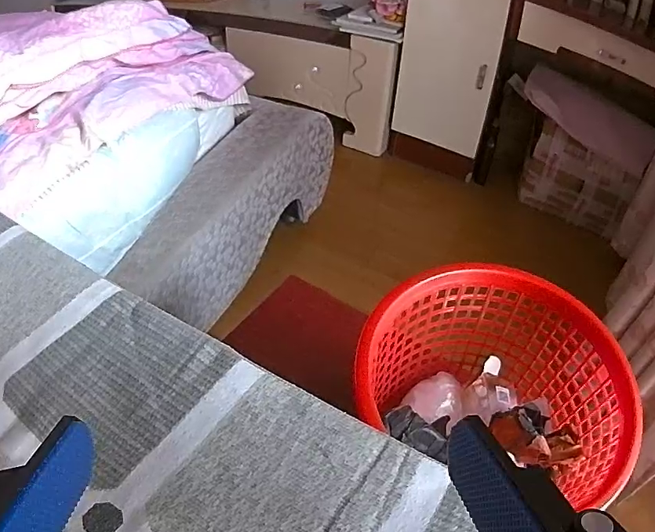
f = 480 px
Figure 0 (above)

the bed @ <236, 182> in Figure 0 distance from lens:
901 mm.
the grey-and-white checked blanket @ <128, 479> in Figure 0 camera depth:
178 mm.
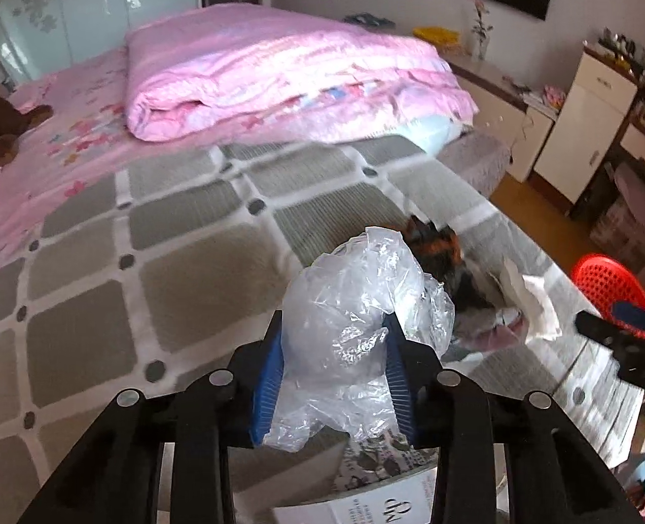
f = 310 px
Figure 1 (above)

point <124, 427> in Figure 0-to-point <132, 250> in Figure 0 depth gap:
560 mm.
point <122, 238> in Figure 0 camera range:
735 mm.
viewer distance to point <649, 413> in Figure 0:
708 mm.
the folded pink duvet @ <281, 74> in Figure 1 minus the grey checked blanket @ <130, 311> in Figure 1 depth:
447 mm.
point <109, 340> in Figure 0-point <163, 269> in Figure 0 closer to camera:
Point <109, 340> in Figure 0.
